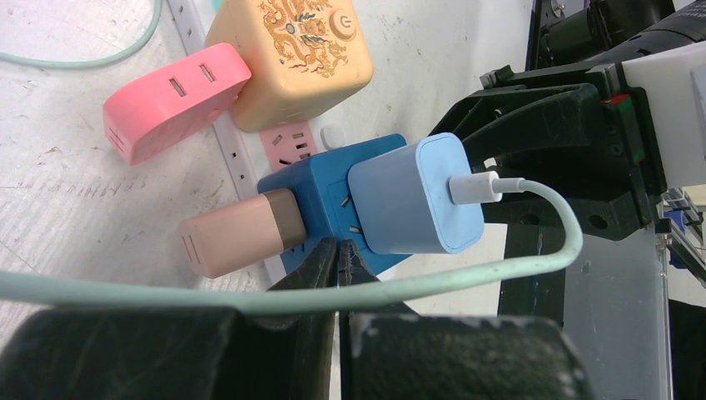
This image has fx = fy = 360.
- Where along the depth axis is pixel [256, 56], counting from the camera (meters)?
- roughly 0.144 m
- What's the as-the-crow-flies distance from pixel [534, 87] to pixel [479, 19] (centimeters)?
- roughly 27.7 cm
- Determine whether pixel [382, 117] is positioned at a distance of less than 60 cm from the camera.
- yes
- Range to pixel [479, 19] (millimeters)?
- roughly 414 mm
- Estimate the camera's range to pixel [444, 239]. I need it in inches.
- roughly 4.8 in
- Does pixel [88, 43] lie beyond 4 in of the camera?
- yes
